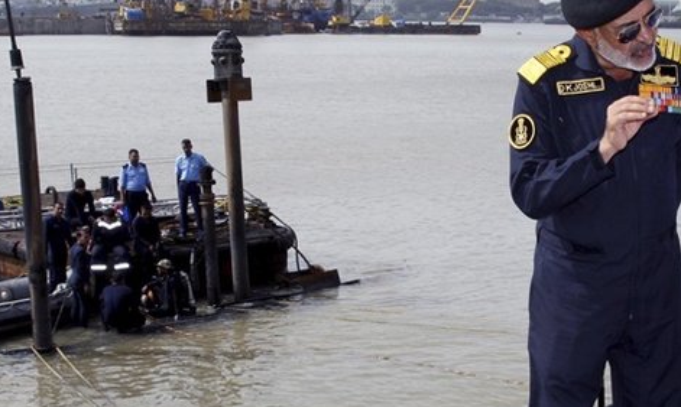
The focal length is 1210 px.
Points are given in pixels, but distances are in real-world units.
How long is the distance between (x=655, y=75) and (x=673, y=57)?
0.17m

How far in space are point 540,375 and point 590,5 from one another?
1090mm

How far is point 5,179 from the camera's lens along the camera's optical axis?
121 ft

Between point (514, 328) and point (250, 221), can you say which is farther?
point (250, 221)

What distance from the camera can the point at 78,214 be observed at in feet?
60.5

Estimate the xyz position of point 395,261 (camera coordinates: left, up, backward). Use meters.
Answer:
(-1.00, -1.07, -21.90)

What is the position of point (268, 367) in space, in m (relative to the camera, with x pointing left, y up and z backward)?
(0.89, -2.02, -14.84)

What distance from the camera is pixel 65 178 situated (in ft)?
118

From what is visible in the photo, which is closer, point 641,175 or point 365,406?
point 641,175

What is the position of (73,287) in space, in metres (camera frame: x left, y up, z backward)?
(3.71, -1.18, -16.88)

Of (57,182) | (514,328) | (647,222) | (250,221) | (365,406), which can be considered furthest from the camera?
(57,182)

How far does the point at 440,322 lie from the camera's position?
663 inches

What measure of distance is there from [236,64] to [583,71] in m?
14.5

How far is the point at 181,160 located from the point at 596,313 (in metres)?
16.8

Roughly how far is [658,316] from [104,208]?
18151 millimetres

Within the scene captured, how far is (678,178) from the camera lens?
146 inches

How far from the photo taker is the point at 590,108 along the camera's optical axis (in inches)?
140

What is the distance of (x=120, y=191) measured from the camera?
2120 cm

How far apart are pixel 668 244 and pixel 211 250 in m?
14.3

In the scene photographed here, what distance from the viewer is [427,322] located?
1689 cm

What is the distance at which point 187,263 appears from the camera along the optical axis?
1832 centimetres

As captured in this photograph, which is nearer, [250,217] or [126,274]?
[126,274]

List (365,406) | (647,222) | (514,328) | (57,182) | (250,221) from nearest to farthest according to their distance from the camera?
1. (647,222)
2. (365,406)
3. (514,328)
4. (250,221)
5. (57,182)
